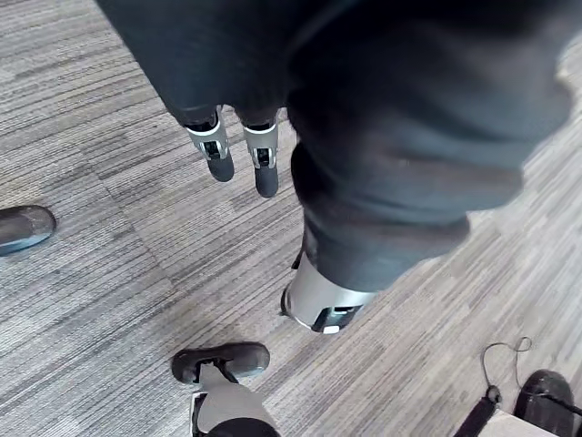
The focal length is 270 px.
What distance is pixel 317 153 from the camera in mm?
76

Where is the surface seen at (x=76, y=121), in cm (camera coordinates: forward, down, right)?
(47.4, -18.4, -38.9)

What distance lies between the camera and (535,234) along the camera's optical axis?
104.4 cm

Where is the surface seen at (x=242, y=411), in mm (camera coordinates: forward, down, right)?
(325, 218, -69)

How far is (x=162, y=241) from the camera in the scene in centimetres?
51.0

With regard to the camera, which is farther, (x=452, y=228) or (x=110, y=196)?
(x=110, y=196)

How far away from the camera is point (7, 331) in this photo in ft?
1.375

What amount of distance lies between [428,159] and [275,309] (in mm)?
568

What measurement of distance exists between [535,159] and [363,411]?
110.7cm

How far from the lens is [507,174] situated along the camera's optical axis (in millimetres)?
82

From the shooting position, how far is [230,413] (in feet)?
1.054

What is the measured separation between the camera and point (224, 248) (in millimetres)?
553

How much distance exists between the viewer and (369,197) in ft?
0.251

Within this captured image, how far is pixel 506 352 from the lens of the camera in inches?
36.48

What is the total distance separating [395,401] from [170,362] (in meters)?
0.561

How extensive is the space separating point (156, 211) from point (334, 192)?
1.678ft

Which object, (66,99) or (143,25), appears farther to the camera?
(66,99)

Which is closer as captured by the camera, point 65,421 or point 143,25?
point 143,25

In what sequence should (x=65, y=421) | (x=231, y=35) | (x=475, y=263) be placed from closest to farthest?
(x=231, y=35) < (x=65, y=421) < (x=475, y=263)

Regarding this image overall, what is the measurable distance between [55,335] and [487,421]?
1.074 metres

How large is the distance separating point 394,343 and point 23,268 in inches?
30.75

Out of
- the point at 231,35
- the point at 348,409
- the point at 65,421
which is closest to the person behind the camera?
the point at 231,35

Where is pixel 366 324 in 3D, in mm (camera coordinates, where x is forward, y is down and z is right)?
(685, 241, 165)
